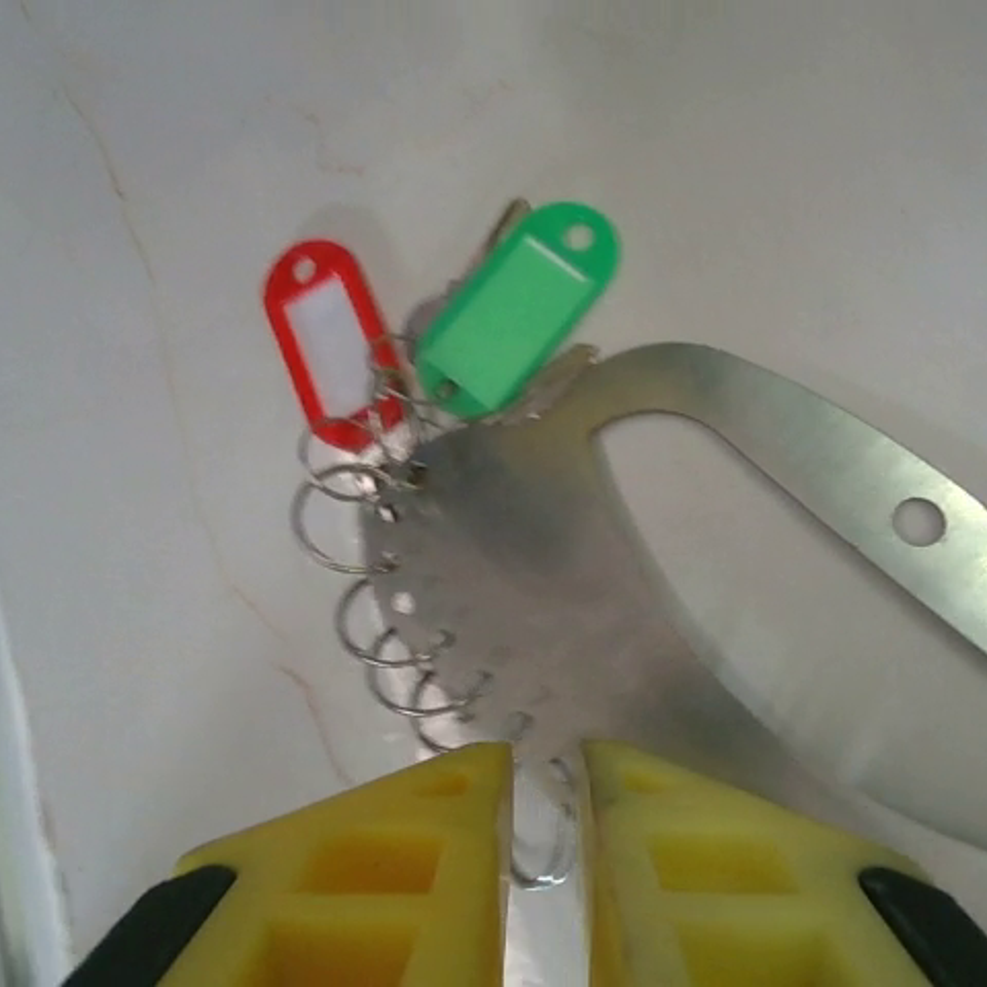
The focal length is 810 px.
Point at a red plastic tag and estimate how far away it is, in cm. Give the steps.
Location: (321, 309)
Endpoints: (287, 364), (384, 325)
Size in the image = √((384 - 287)² + (364 - 325)²) = 105 px
Physical size ≈ 2.2 cm
Depth = focal length · physical size / size in the image = 810 · 2.2 / 105 = 17.0 cm
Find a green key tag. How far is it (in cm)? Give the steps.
Location: (541, 278)
Endpoints: (438, 402), (596, 212)
Size in the image = √((596 - 438)² + (402 - 212)²) = 247 px
Physical size ≈ 4.8 cm
Depth = focal length · physical size / size in the image = 810 · 4.8 / 247 = 15.7 cm
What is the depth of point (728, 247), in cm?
15.1
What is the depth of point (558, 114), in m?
0.164
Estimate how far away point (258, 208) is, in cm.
17.9
